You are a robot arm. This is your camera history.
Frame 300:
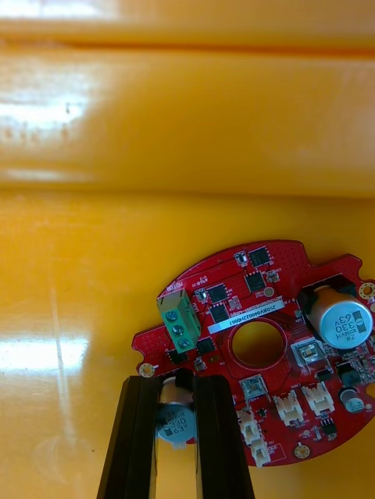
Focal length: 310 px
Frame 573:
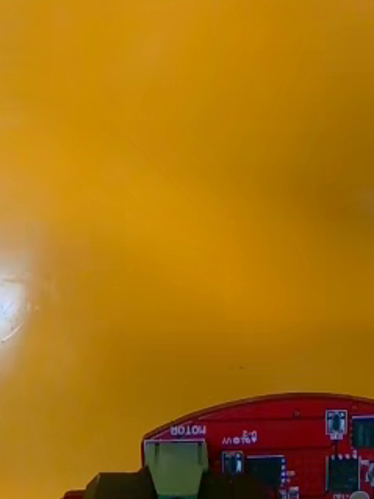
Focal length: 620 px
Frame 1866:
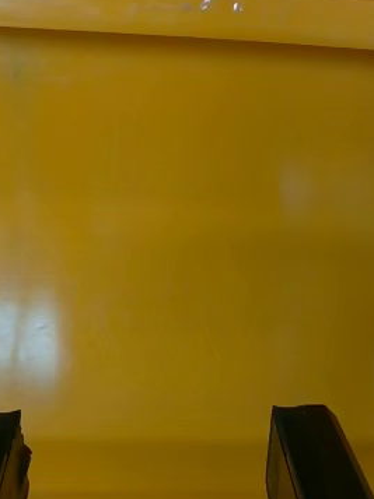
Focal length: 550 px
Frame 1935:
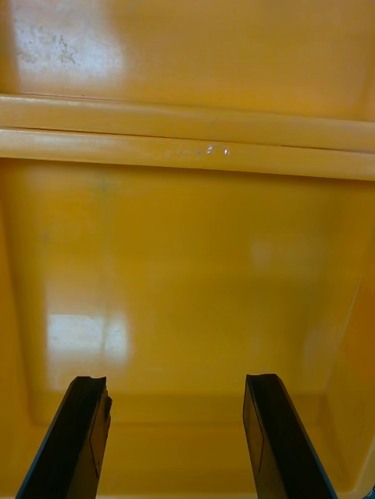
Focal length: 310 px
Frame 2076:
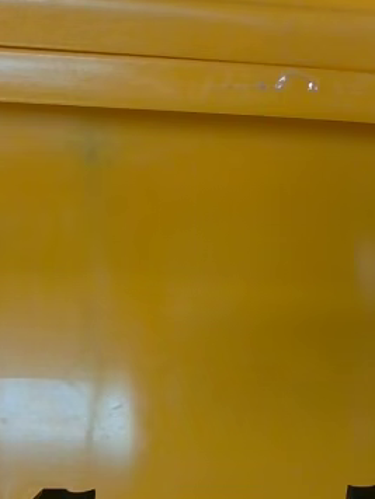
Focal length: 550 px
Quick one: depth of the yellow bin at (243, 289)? The distance between the camera and the yellow bin at (243, 289) comes out to 10.0 inches.
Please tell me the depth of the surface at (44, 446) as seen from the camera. The surface at (44, 446) has a depth from the camera of 11.4 inches.
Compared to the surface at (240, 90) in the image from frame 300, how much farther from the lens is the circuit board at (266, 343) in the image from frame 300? Relative to the camera, the circuit board at (266, 343) in the image from frame 300 is deeper than the surface at (240, 90) in the image from frame 300 by 0.9 inches.
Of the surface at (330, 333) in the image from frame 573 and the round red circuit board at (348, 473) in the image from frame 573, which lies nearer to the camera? Between the surface at (330, 333) in the image from frame 573 and the round red circuit board at (348, 473) in the image from frame 573, the lens is nearest to the round red circuit board at (348, 473) in the image from frame 573.
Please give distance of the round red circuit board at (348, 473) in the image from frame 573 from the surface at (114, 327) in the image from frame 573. Measured in 3D, the distance from the round red circuit board at (348, 473) in the image from frame 573 to the surface at (114, 327) in the image from frame 573 is 2.8 inches.
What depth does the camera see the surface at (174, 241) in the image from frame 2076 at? The surface at (174, 241) in the image from frame 2076 is at a depth of 9.7 inches.
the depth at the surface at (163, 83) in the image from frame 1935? From the lens, the surface at (163, 83) in the image from frame 1935 is about 8.2 inches away.
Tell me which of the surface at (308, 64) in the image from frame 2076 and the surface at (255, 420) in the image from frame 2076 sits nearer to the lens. Between the surface at (308, 64) in the image from frame 2076 and the surface at (255, 420) in the image from frame 2076, the lens is nearest to the surface at (308, 64) in the image from frame 2076.
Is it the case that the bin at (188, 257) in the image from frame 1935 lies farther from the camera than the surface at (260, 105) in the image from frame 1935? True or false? true
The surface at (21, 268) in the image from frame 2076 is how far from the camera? The distance between the lens and the surface at (21, 268) in the image from frame 2076 is 10.0 inches.
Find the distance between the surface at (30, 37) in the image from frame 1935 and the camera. In camera coordinates, the surface at (30, 37) in the image from frame 1935 has a depth of 7.7 inches.
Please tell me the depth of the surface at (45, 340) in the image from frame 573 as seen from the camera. The surface at (45, 340) in the image from frame 573 is at a depth of 6.7 inches.
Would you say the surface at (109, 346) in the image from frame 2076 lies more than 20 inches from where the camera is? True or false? false
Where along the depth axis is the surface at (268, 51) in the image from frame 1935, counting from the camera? Looking through the camera, the surface at (268, 51) in the image from frame 1935 is about 8.1 inches away.
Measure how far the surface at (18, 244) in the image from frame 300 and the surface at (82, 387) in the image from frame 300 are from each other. In the real scene, the surface at (18, 244) in the image from frame 300 and the surface at (82, 387) in the image from frame 300 are separated by 2.5 inches, point to point.
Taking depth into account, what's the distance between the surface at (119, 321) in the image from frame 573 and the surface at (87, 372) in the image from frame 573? The surface at (119, 321) in the image from frame 573 and the surface at (87, 372) in the image from frame 573 sit about 0.8 inches from each other.
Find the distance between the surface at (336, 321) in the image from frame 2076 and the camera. The distance from the camera to the surface at (336, 321) in the image from frame 2076 is 10.2 inches.
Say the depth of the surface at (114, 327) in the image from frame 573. Along the camera's viewing axis, the surface at (114, 327) in the image from frame 573 is 6.6 inches out.
